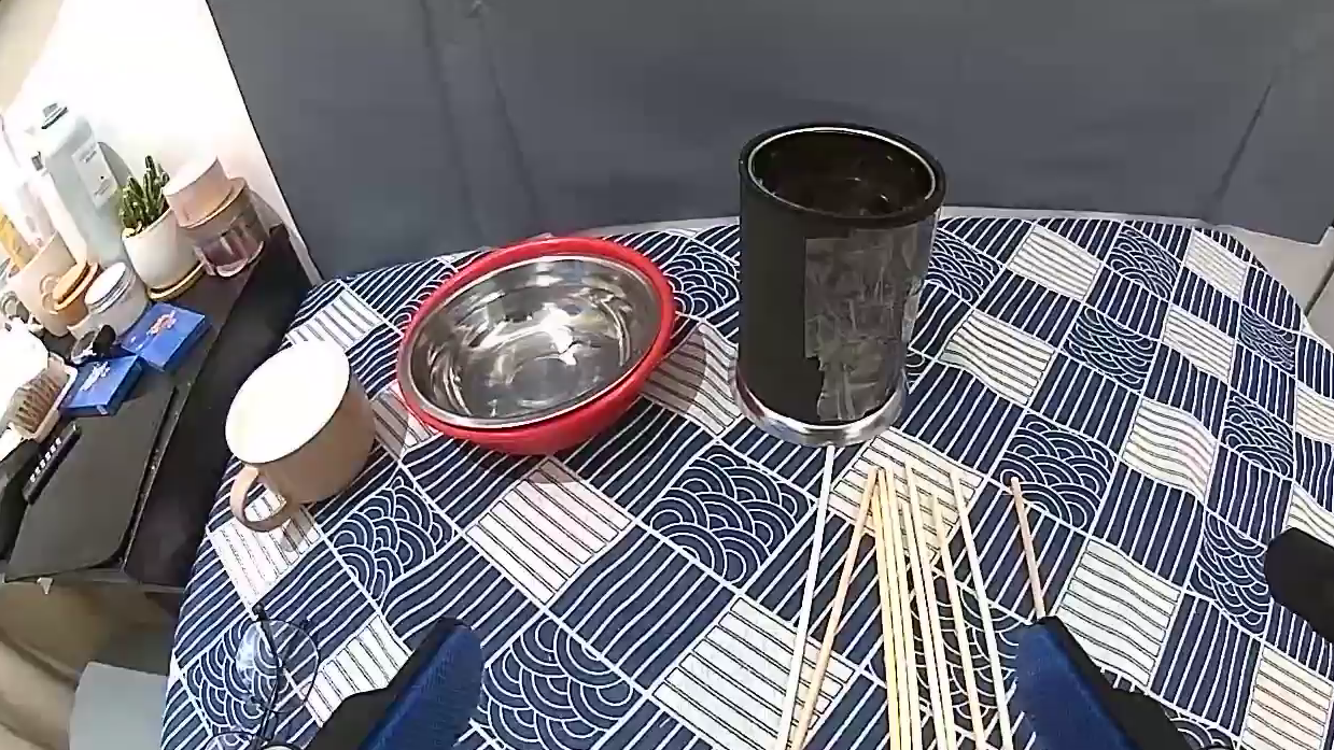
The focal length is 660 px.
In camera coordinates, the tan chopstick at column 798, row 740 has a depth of thirty centimetres.
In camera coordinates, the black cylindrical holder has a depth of thirty-five centimetres.
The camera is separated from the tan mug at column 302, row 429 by thirty-three centimetres.
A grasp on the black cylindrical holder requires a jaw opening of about ten centimetres.
